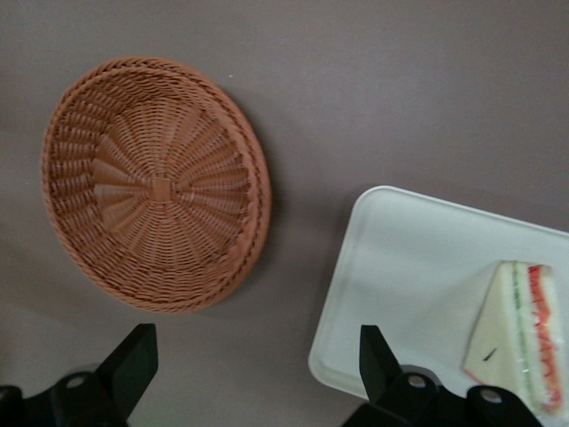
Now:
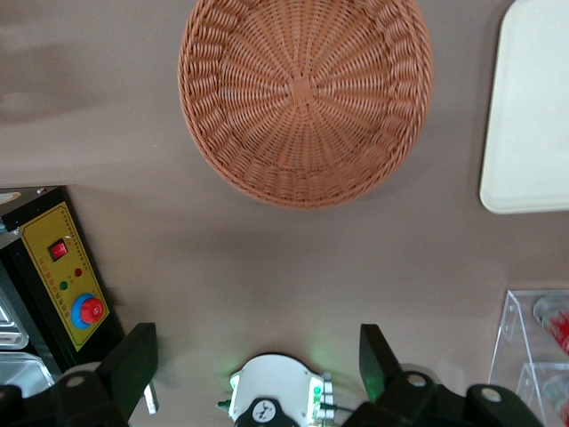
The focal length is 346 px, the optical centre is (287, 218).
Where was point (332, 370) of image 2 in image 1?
out of view
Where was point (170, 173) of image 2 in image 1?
[31, 215]
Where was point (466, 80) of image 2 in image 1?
[317, 240]
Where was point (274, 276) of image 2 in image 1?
[100, 356]
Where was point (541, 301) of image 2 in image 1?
out of view
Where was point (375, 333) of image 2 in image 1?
on the gripper
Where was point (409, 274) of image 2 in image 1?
[230, 409]
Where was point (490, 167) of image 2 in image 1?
[326, 332]
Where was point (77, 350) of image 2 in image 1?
out of view
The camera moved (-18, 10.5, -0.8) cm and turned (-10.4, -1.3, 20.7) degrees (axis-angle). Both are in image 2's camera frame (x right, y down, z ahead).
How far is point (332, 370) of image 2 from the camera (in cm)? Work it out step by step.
Same point in image 1: out of view, so can't triangulate
Estimated depth ≈ 67.0 cm
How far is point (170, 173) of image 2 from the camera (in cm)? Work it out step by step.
Same point in image 1: (31, 215)
Lens distortion: small
With the camera's turn undone = (31, 215) rotated by (10.4, 1.3, -20.7) degrees = (48, 242)
Shift in x = 48 - 170 = -122 px
Pixels from centre = 48 - 287 = -239 px
Depth = (focal length × move right - pixels from centre × move ahead) / shift = (346 × (-18) - (-239) × (-0.8)) / (-122) = (-6228 - 191.2) / (-122) = -6419.2 / (-122) = 52.6 cm
